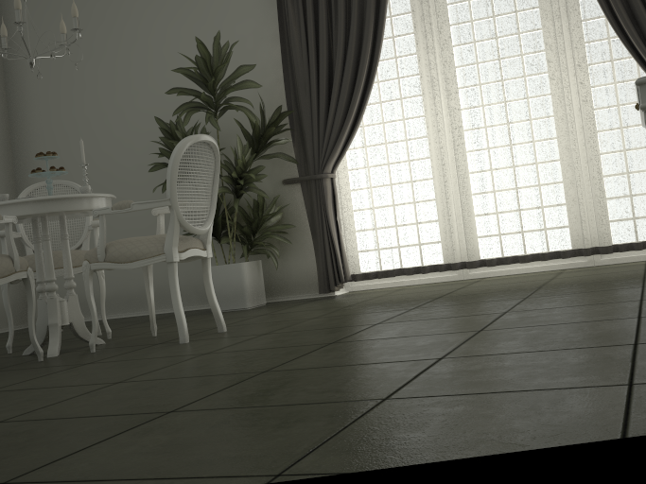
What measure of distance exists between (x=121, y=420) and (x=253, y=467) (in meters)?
0.81

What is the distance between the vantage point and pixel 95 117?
7463mm

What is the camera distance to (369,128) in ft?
21.2

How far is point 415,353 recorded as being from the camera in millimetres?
2823

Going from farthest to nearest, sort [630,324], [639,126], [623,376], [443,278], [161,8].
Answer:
[161,8] → [443,278] → [639,126] → [630,324] → [623,376]

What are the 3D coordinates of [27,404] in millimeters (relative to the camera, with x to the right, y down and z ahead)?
(-969, 532, 2833)

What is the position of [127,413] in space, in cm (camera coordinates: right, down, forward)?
(-54, 48, 238)

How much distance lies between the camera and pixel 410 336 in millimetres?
3322

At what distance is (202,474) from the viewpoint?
160 centimetres

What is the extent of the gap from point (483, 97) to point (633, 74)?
1.07 m

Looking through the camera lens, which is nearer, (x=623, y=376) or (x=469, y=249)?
(x=623, y=376)

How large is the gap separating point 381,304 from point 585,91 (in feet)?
7.24

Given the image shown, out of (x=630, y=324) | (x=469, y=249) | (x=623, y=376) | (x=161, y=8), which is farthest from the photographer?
(x=161, y=8)

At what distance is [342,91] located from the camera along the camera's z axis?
20.6 feet

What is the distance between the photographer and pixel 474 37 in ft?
20.1

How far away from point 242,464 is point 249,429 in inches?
12.4

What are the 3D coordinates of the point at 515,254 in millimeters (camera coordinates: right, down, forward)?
(1425, 95, 6112)

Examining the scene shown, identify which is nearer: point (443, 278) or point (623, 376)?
point (623, 376)

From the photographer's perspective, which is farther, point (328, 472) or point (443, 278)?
point (443, 278)

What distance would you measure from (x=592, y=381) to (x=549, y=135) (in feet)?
13.8

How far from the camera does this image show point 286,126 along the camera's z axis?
678 centimetres

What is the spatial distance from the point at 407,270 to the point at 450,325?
2.84 meters

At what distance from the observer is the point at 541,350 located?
252 cm
